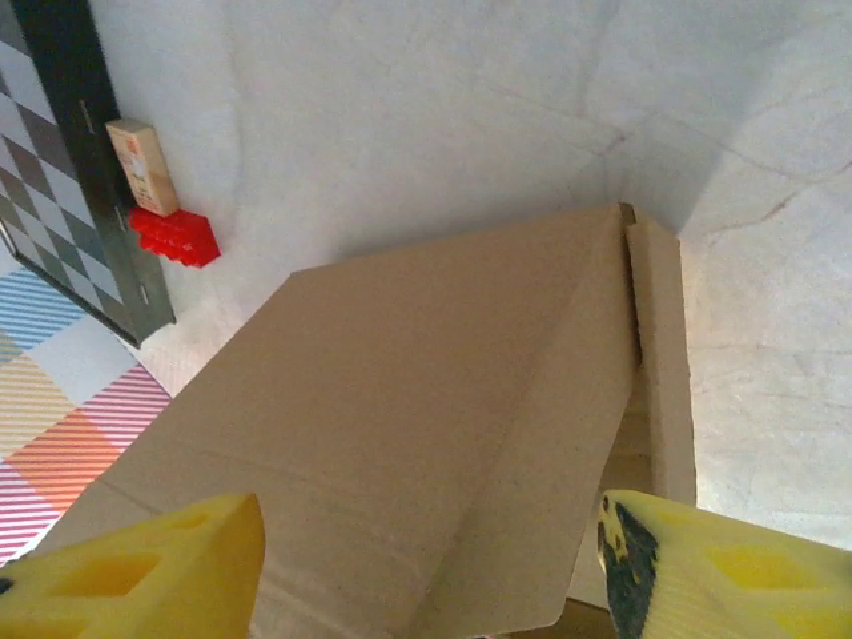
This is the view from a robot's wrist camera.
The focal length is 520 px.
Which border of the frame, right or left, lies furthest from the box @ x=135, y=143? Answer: right
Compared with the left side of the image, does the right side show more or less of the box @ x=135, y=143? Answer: less
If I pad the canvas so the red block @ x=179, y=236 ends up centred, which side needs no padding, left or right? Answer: right
